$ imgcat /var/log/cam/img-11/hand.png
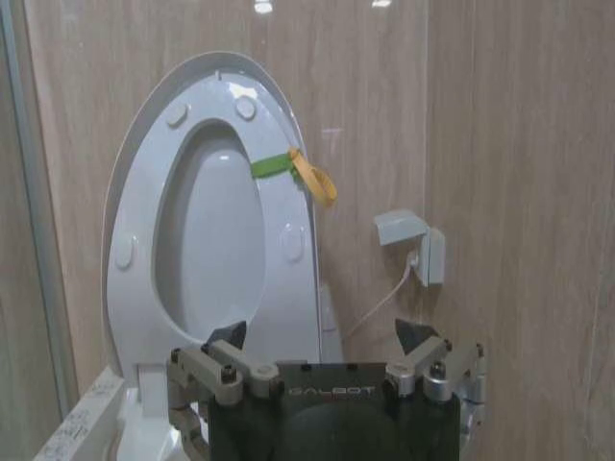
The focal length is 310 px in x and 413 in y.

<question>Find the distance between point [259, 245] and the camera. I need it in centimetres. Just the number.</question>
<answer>58.2</answer>
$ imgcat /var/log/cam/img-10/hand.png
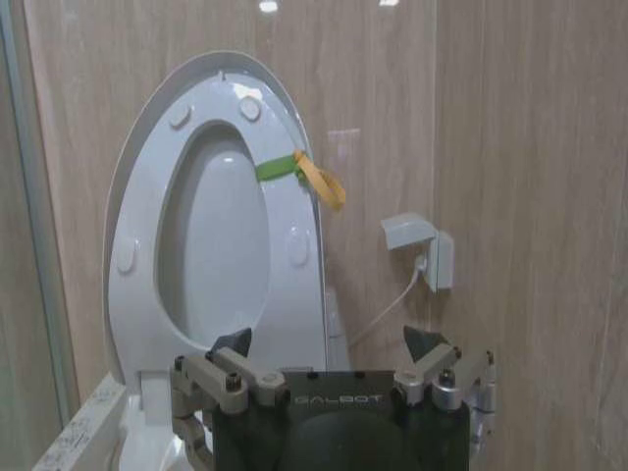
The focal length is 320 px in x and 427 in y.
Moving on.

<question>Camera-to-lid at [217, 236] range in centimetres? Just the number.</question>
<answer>59.3</answer>
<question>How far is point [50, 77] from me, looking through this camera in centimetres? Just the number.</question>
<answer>83.6</answer>
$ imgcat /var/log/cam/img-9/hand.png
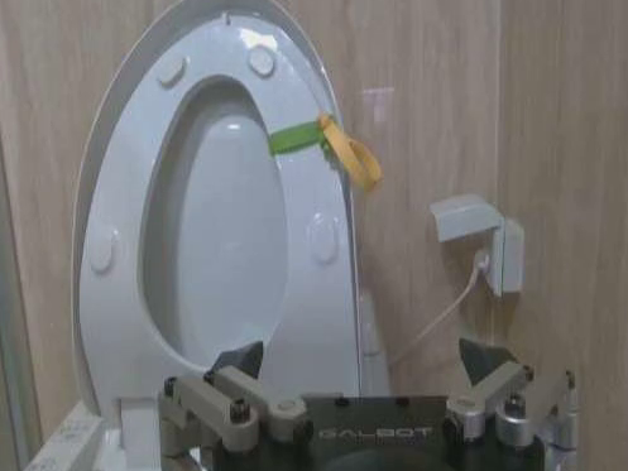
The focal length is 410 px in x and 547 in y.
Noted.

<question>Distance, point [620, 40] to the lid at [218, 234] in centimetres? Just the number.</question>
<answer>53.8</answer>
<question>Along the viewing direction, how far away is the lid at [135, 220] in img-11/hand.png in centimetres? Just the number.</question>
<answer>54.1</answer>
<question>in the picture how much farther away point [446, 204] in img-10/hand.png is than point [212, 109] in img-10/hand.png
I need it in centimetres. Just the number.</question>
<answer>19.8</answer>
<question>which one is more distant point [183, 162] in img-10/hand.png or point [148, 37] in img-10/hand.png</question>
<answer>point [148, 37] in img-10/hand.png</answer>
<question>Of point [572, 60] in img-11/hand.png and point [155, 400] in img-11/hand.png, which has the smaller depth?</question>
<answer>point [572, 60] in img-11/hand.png</answer>
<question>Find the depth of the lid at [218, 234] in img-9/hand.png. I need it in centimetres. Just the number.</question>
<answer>60.7</answer>
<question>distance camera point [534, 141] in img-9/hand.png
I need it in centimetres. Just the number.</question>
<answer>63.4</answer>
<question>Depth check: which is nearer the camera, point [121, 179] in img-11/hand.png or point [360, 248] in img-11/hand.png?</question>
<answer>point [121, 179] in img-11/hand.png</answer>
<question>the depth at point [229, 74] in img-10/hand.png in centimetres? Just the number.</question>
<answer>58.0</answer>
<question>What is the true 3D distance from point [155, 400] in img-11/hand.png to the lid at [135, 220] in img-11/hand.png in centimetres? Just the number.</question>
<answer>25.3</answer>
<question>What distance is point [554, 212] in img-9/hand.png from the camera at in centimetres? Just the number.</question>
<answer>56.6</answer>
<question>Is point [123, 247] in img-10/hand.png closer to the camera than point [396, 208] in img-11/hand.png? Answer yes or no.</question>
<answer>Yes</answer>
